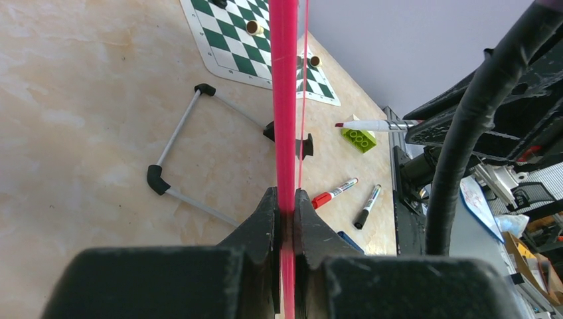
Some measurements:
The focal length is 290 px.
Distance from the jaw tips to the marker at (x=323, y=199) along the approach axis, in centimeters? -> Along where the gripper points, the separation between its tips and the marker at (x=323, y=199) is 11.9 centimeters.
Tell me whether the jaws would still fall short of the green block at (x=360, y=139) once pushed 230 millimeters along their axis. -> yes
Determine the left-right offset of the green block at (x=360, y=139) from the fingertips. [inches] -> The sideways correction needed to align the end effector with the green block at (x=360, y=139) is 5.5 inches right.
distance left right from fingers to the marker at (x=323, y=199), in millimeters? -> To be in line with the marker at (x=323, y=199), the fingertips should slide 48 millimeters right.
